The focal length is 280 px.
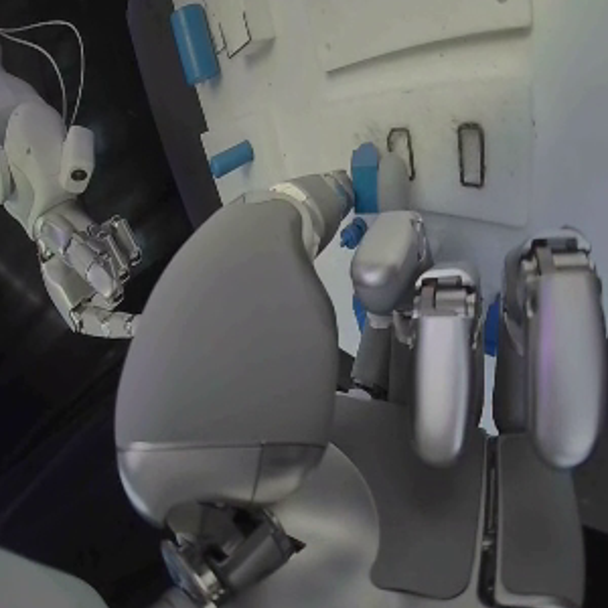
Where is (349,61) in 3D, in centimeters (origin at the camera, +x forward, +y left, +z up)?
(11.5, -2.1, 9.8)

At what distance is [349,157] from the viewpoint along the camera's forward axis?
0.150 meters

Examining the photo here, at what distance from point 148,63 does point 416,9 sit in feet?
1.691

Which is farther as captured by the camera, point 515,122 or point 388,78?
point 388,78

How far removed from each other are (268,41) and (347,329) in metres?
0.215

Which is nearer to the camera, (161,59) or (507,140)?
(507,140)

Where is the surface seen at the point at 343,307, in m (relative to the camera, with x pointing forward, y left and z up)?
(0.256, -0.037, -0.002)

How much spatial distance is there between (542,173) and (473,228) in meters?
0.043

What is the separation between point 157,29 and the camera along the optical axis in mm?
297

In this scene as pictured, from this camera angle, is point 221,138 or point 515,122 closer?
point 515,122

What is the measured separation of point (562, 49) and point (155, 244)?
49.33 inches

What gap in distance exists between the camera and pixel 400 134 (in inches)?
4.60

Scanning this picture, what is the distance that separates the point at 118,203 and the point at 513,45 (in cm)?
119.2

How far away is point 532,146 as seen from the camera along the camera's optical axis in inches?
3.04

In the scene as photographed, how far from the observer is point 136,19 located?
34.0cm

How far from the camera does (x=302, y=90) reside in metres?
0.157

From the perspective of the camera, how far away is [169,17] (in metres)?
0.254

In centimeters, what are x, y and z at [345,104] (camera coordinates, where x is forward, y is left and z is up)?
(13.3, -2.2, 8.8)

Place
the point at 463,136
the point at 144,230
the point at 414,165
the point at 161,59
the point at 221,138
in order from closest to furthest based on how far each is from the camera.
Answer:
the point at 463,136
the point at 414,165
the point at 221,138
the point at 161,59
the point at 144,230

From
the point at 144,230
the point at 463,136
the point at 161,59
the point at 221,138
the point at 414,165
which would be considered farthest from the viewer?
the point at 144,230

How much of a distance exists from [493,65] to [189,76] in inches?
9.58

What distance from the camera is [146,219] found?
3.308 feet

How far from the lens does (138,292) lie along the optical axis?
1.093 metres
